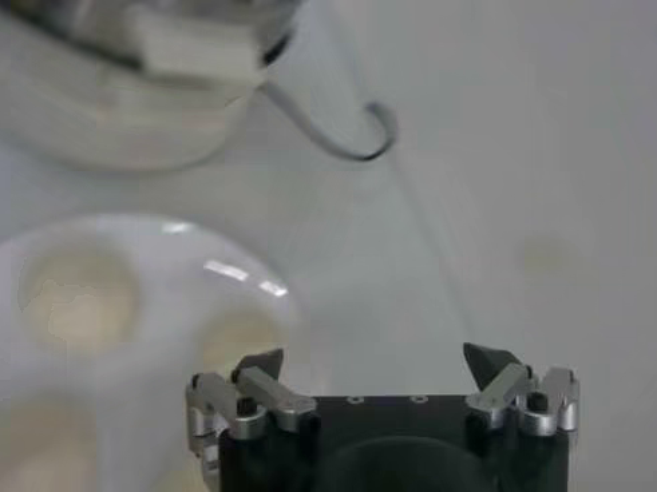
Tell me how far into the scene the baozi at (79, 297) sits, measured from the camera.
Along the camera's viewing axis, the baozi at (79, 297) is 36.9 centimetres out.

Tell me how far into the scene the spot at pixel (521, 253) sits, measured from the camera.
Along the camera's viewing axis, the spot at pixel (521, 253) is 52.3 centimetres out.

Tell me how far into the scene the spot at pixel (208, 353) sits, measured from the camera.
Along the camera's viewing axis, the spot at pixel (208, 353) is 40.5 centimetres out.

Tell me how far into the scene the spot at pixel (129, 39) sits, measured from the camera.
Along the camera's viewing axis, the spot at pixel (129, 39) is 28.8 centimetres out.

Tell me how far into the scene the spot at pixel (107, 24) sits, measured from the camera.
Along the camera's viewing axis, the spot at pixel (107, 24) is 28.7 centimetres out.

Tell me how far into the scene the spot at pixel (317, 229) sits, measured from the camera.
Along the camera's viewing axis, the spot at pixel (317, 229) is 53.9 centimetres out.

